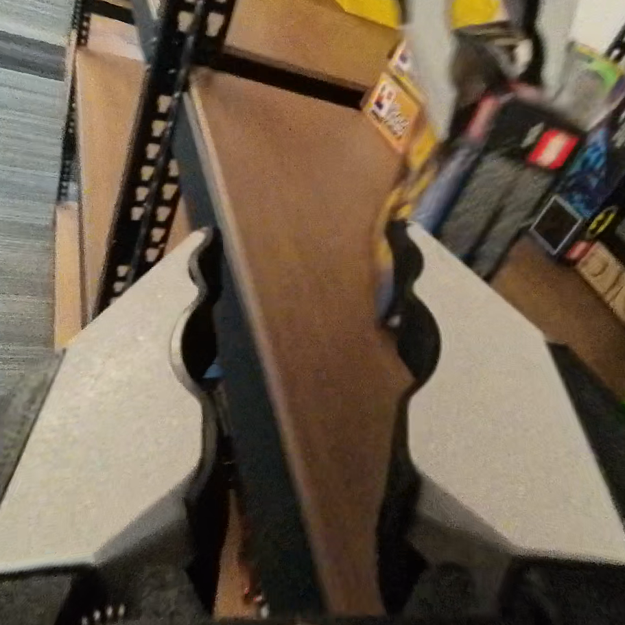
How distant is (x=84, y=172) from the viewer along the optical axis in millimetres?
1185

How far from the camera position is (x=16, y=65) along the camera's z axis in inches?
106.27

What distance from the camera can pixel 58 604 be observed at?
0.199 feet

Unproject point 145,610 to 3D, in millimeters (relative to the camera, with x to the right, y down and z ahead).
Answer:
(-17, 30, 59)

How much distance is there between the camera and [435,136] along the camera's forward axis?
0.30 meters

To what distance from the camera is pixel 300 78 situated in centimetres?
61.3

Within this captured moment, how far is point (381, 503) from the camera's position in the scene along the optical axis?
23.9 centimetres

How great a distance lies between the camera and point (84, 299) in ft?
3.18

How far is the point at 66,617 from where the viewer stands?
0.06m

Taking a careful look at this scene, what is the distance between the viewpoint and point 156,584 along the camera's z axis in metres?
0.06
